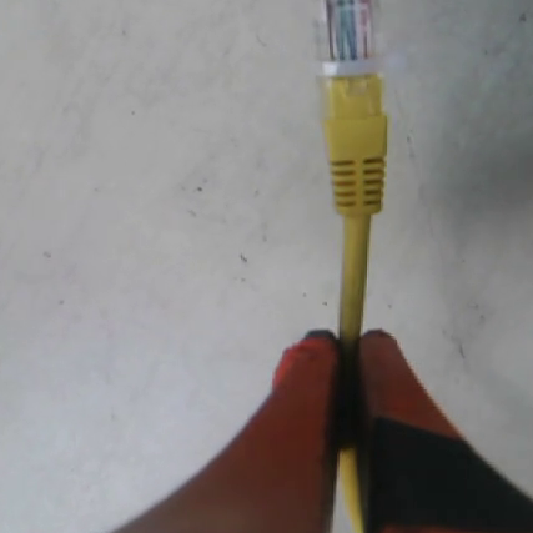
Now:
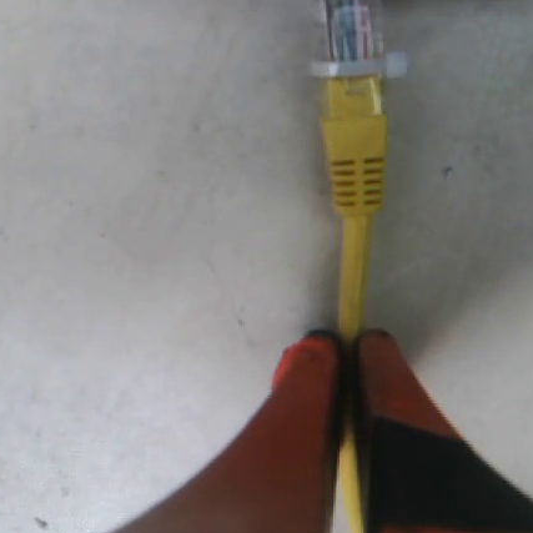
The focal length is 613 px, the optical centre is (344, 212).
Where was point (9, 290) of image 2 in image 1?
[260, 85]
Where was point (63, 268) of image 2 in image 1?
[297, 77]
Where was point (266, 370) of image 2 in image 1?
[420, 178]
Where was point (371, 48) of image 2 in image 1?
moved
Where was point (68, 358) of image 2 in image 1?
[287, 141]
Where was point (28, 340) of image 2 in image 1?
[264, 123]
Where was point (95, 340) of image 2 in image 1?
[307, 132]
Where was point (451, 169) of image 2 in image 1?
out of view
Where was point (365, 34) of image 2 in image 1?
moved
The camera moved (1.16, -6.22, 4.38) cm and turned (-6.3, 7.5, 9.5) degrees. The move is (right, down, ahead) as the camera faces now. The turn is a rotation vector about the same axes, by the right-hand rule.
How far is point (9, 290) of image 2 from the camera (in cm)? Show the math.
Match in image 1: (260, 85)
Lens distortion: small
With the camera's turn undone = (260, 85) rotated by (6.3, -7.5, -9.5) degrees = (146, 32)
Shift in y = 32 - 290 = -258 px
Pixels from centre = 32 - 212 = -180 px
Depth = (focal length * move down - pixels from centre * move ahead) / shift = (613 * (-6.22) - (-180) * 4.38) / (-258) = (-3812.86 - (-788.4)) / (-258) = -3024.46 / (-258) = 11.7 cm
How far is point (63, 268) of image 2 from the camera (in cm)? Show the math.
Match in image 1: (297, 77)
Lens distortion: small
With the camera's turn undone = (297, 77) rotated by (6.3, -7.5, -9.5) degrees = (184, 18)
Shift in y = 18 - 268 = -250 px
Pixels from centre = 18 - 212 = -194 px
Depth = (focal length * move down - pixels from centre * move ahead) / shift = (613 * (-6.22) - (-194) * 4.38) / (-250) = (-3812.86 - (-849.72)) / (-250) = -2963.14 / (-250) = 11.9 cm
